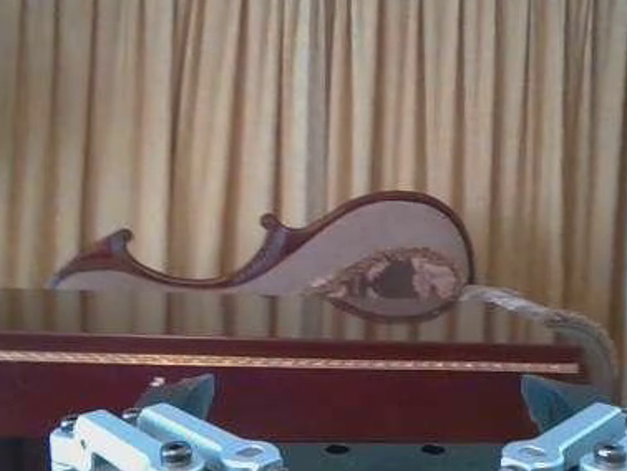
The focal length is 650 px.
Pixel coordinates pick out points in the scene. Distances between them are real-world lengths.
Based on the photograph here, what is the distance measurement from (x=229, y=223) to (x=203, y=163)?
0.308 metres

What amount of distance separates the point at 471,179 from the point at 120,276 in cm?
167.9

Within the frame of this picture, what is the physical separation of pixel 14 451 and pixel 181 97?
2.037 m

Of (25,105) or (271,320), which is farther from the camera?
(25,105)

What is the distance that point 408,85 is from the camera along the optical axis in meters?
3.116

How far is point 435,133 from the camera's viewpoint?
10.251ft

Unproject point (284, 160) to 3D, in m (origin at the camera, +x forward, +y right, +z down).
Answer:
(3.064, -0.132, -0.354)

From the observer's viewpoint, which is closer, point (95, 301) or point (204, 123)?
point (95, 301)

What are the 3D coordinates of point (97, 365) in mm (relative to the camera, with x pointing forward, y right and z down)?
(928, -305, 185)

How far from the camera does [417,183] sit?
311.6 cm

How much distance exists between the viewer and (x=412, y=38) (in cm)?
311.0

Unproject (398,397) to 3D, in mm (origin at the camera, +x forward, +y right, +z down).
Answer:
(942, 125, 236)

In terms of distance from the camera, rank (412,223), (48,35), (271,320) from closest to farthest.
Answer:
(271,320), (412,223), (48,35)

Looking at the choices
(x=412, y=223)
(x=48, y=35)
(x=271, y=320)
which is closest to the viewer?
(x=271, y=320)

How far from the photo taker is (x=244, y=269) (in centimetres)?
254.5

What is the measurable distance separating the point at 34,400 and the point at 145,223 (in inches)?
85.45

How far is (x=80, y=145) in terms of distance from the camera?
9.989 feet

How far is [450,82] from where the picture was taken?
3.119 metres

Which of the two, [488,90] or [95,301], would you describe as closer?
[95,301]

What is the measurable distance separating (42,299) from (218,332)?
1.406 feet

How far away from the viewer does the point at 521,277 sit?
317.2cm

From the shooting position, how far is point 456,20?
122.49 inches

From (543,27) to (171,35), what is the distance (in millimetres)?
1785
